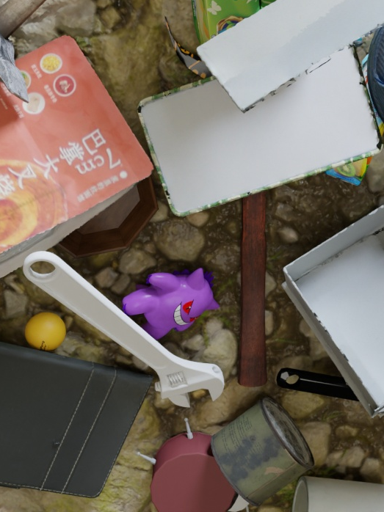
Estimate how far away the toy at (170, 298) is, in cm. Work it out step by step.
Edge pixels: (122, 310), (212, 277)
Real size ~ 9.7 cm
Size in pixels = sqrt((212 - 122)**2 + (310 - 277)**2) = 96 px
Focal length ~ 670 px
Distance = focal length * real size / size in pixels = 670 * 9.7 / 96 = 67.7 cm
